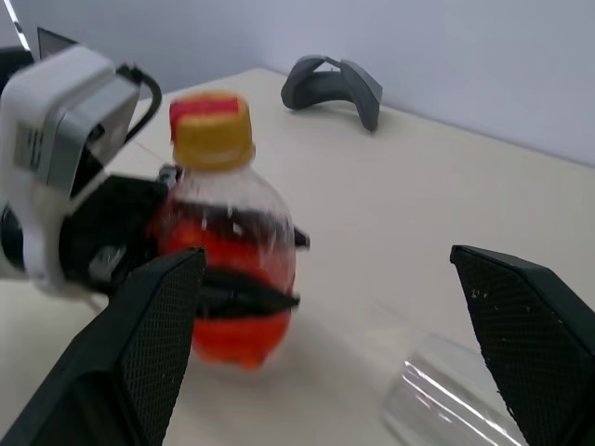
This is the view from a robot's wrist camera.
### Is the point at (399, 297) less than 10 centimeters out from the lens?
no

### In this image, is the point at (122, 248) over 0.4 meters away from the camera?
no

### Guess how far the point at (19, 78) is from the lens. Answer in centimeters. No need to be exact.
12 centimeters

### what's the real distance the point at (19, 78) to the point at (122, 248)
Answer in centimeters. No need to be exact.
7 centimeters

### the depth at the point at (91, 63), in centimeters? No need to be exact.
13 centimeters

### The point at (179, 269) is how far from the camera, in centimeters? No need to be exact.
8 centimeters

